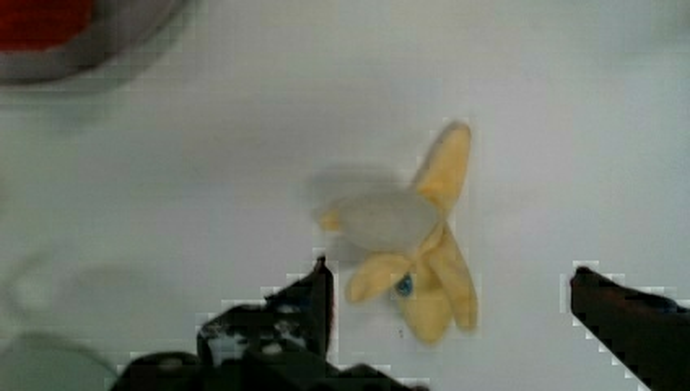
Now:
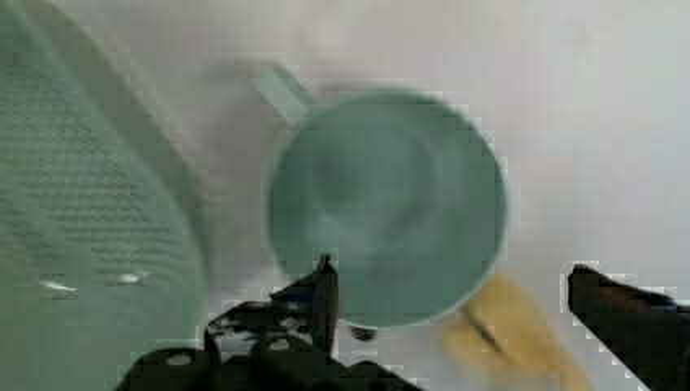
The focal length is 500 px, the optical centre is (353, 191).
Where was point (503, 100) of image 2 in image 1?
out of view
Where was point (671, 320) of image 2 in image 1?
on the gripper
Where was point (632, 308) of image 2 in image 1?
on the gripper
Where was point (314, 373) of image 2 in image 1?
on the gripper
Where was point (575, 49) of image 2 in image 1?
out of view
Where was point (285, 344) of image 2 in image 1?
on the gripper
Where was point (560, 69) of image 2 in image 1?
out of view
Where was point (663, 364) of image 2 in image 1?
on the gripper
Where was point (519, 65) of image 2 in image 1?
out of view
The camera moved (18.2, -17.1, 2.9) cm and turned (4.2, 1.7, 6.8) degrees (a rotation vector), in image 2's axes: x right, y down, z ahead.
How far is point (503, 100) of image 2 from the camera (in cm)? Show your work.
In image 1: out of view, so can't triangulate
Depth by eye: about 30.3 cm
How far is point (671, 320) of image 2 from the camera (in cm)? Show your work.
In image 1: it moves with the camera, so can't triangulate
Depth by eye: about 12.3 cm
